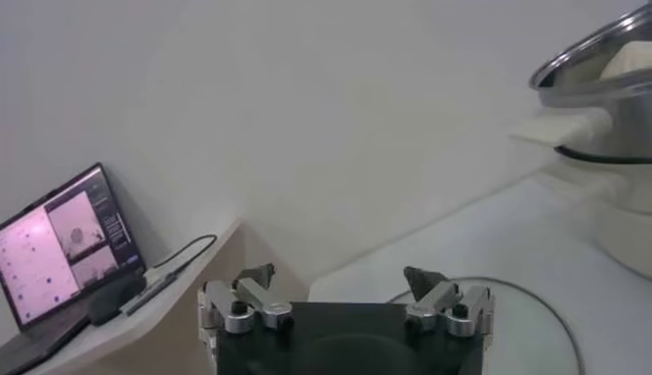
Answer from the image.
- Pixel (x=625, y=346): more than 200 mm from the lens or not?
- Yes.
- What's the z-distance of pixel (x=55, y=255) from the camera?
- 720 mm.
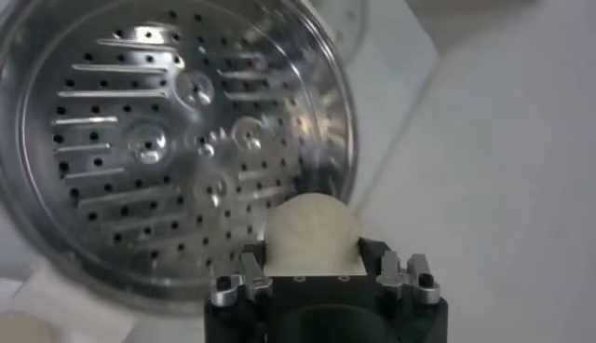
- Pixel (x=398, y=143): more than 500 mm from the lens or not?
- Yes.
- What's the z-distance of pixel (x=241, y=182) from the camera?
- 339 mm.
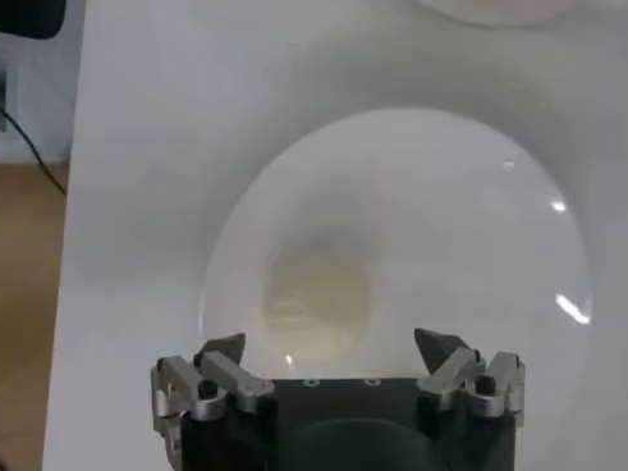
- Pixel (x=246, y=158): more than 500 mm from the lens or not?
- No.
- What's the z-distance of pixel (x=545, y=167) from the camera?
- 359 mm.
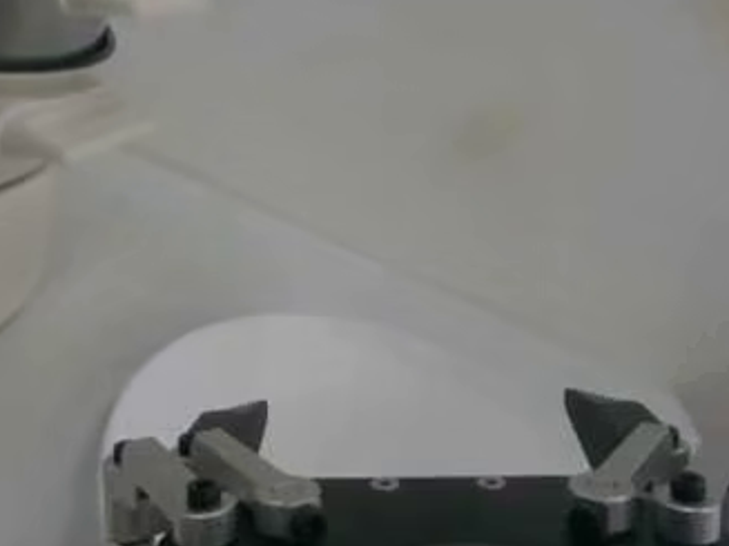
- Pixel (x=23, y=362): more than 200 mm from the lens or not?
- Yes.
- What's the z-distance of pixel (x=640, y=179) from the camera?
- 624 mm.
